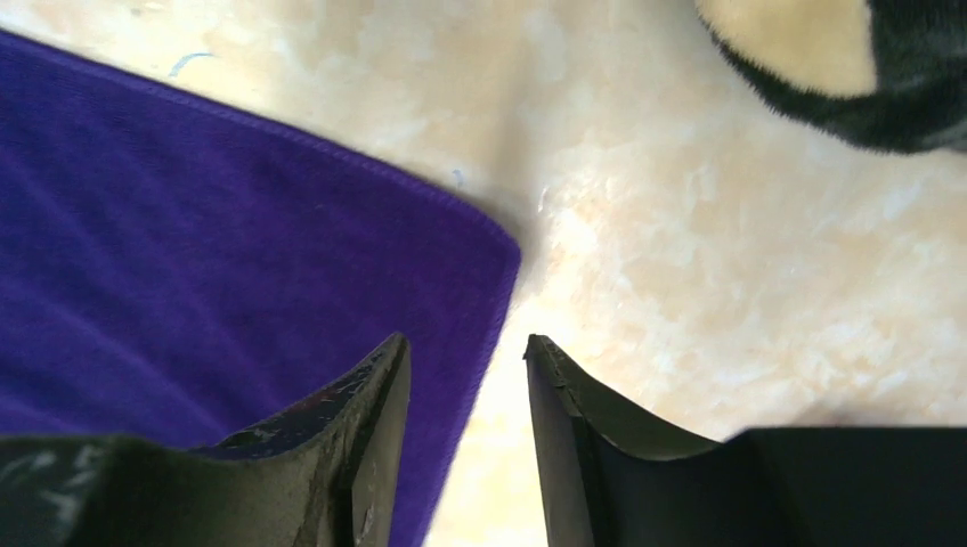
Question: How far from the camera would you say the purple towel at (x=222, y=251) is, in centimeters?
Answer: Its depth is about 20.2 centimetres.

Question: Relative to the hand, does the purple towel fall on the left or right?
Answer: Left, judging by the image.

